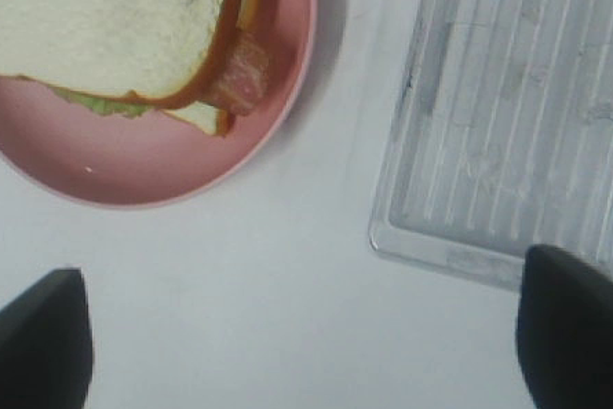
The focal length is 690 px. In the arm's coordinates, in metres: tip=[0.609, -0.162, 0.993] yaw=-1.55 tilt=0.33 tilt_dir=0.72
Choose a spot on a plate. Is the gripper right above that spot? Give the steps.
Plate: at (115, 160)
Where the gripper would land: (389, 147)
Offset right in the image: about -0.151 m
Offset up in the image: about -0.012 m
Image right, in the arm's axes = (cos(yaw), sin(yaw)) = (cos(-1.55), sin(-1.55)) = (0.021, -1.000)
Image up, in the arm's axes = (-sin(yaw), cos(yaw)) = (1.000, 0.021)
Move = offset right * image right + offset up * image up = -0.151 * (0.021, -1.000) + (-0.012) * (1.000, 0.021) = (-0.015, 0.151) m
New position = tip + move = (0.609, -0.162) + (-0.015, 0.151) = (0.594, -0.011) m
Length of the move = sqrt((-0.015)^2 + 0.151^2) = 0.152 m
Lined up (within 0.02 m)? 0.152 >= 0.02, so no
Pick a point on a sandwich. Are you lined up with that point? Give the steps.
Sandwich: at (120, 0)
Where the gripper would land: (389, 147)
Offset right in the image: about -0.127 m
Offset up in the image: about 0.073 m
Image right, in the arm's axes = (cos(yaw), sin(yaw)) = (cos(-1.55), sin(-1.55)) = (0.021, -1.000)
Image up, in the arm's axes = (-sin(yaw), cos(yaw)) = (1.000, 0.021)
Move = offset right * image right + offset up * image up = -0.127 * (0.021, -1.000) + 0.073 * (1.000, 0.021) = (0.070, 0.129) m
New position = tip + move = (0.609, -0.162) + (0.070, 0.129) = (0.679, -0.033) m
Length of the move = sqrt(0.070^2 + 0.129^2) = 0.147 m
Lined up (within 0.02 m)? 0.147 >= 0.02, so no
